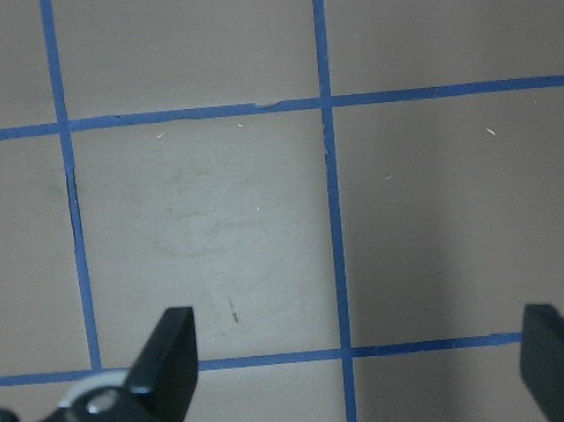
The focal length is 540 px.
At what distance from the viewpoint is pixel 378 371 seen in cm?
52.6

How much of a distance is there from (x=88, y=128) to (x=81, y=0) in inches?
4.45

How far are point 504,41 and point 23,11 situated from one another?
43.0 centimetres

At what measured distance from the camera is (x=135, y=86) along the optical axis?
49.6 cm

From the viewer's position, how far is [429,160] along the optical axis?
0.489 m

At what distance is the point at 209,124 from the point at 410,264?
227 mm

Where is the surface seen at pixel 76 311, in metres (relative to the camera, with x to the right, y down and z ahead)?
(-0.195, 0.095, 0.536)

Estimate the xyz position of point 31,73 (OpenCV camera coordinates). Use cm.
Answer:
(-22.6, -12.5, 50.1)

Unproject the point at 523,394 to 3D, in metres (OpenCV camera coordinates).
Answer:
(0.235, 0.179, 0.520)

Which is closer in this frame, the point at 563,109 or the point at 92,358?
the point at 563,109

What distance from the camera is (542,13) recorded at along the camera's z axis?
18.14 inches

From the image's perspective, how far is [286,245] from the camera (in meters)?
0.512

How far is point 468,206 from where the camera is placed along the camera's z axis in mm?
494

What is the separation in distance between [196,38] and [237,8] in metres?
0.045

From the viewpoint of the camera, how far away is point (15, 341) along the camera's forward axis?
0.545 meters

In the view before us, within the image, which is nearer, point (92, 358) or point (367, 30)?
point (367, 30)

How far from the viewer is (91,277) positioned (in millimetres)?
530

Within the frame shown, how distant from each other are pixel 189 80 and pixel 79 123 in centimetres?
10.9

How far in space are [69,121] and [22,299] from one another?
0.177 m

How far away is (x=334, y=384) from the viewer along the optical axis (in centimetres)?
53.1

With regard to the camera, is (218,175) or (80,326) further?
(80,326)
